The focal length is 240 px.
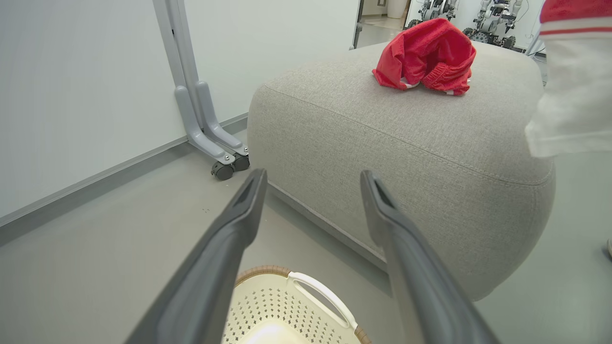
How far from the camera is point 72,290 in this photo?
1.416 ft

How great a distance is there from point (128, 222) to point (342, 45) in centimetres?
121.7

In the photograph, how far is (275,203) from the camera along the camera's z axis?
0.65 m

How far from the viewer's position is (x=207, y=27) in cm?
65.9

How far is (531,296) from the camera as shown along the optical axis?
47.0 centimetres

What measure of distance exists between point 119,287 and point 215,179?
33.9 centimetres

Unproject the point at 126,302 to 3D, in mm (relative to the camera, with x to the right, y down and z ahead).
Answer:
(-342, 261, 428)

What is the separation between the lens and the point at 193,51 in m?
0.66

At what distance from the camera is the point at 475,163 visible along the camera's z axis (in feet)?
0.96

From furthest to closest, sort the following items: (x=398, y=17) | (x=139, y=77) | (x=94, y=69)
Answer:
(x=398, y=17), (x=139, y=77), (x=94, y=69)

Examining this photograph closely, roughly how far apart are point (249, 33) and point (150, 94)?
1.224 feet

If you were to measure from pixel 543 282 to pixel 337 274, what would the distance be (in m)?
0.47

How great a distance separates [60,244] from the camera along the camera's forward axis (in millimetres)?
501

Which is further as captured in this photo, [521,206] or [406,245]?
[521,206]

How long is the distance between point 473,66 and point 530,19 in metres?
3.39

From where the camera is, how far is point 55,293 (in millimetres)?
423

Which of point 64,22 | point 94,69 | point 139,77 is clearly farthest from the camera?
point 139,77

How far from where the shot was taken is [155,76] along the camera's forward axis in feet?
1.99

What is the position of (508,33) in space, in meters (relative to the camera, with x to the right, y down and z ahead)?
(2.525, -1.659, 2.787)

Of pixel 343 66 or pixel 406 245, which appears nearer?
pixel 406 245

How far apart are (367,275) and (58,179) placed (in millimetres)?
745

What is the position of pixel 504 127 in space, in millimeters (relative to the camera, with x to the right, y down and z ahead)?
(287, -55, 329)

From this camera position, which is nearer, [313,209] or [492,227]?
[492,227]
